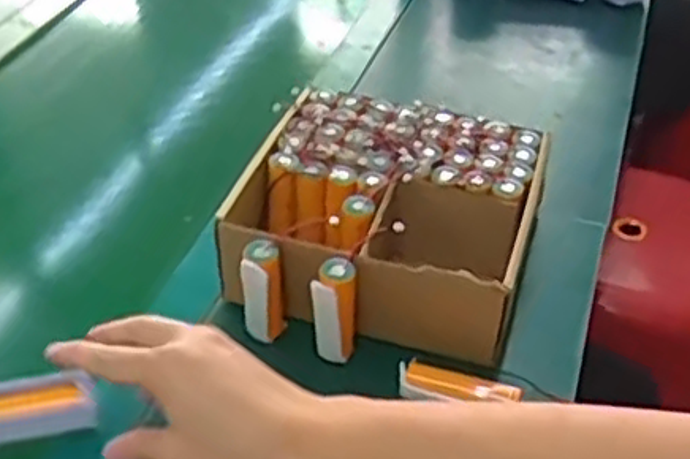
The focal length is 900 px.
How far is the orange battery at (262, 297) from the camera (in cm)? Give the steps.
Endpoints: (258, 238), (265, 344)
True size ~ 6.6 cm
Size in pixels = sqrt((265 - 258)**2 + (344 - 238)**2) = 106 px
Depth = focal length * true size / size in pixels = 900 * 6.6 / 106 = 56.0 cm
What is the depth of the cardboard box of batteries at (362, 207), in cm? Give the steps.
Endpoints: (214, 228), (534, 228)
True size ~ 21.9 cm
Size in pixels = 534 - 214 = 320 px
Depth = focal length * true size / size in pixels = 900 * 21.9 / 320 = 61.6 cm
